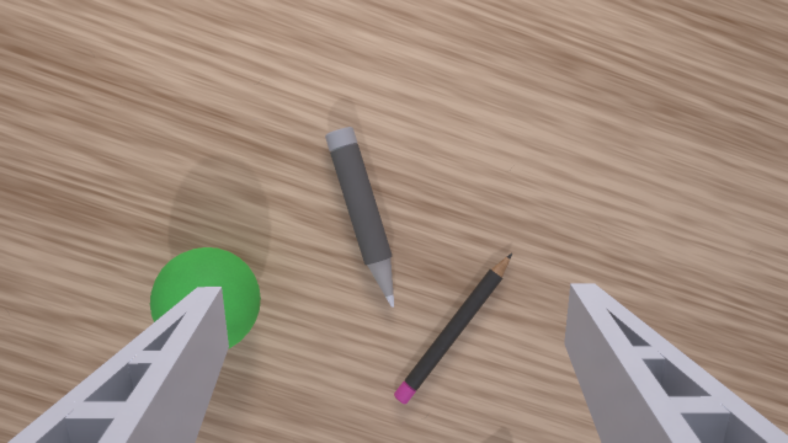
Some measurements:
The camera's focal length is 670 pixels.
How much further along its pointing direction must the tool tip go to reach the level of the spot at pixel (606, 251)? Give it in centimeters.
Around 24.6 cm.
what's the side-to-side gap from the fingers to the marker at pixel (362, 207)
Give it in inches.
0.7 in left.
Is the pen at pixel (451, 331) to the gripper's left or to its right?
Right.
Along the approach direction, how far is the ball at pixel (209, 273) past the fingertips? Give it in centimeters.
Around 18.6 cm.
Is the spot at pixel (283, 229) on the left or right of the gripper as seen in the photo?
Left.
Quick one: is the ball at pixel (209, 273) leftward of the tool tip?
Yes.
